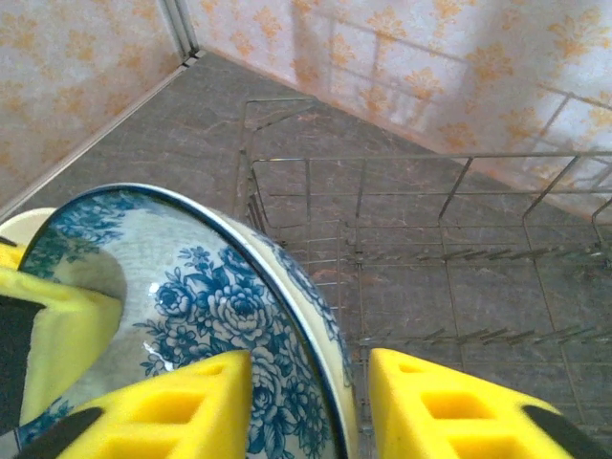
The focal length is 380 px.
### I'd like the distance from the camera to the surface at (x=316, y=374).
A) 468 mm
B) 75 mm
C) 138 mm
D) 255 mm
B

### Depth reading at the surface at (x=385, y=391)?
A) 79 mm
B) 25 mm
C) 44 mm
A

### What is the depth separation between the surface at (x=263, y=431) and the surface at (x=81, y=33), the farther of the two?
A) 478 mm
B) 706 mm
C) 1041 mm
A

### I want to know how far the surface at (x=265, y=49) is from the surface at (x=385, y=391).
A) 692 mm
B) 434 mm
A

### distance camera the surface at (x=268, y=73)
A) 704 mm
B) 1349 mm
A

### What depth does the camera see the surface at (x=134, y=55) at?
A) 3132 mm
B) 702 mm
C) 1483 mm
D) 332 mm
B

### What distance separates the surface at (x=265, y=49) from the camera?
A) 1004 mm
B) 1513 mm
C) 666 mm
C

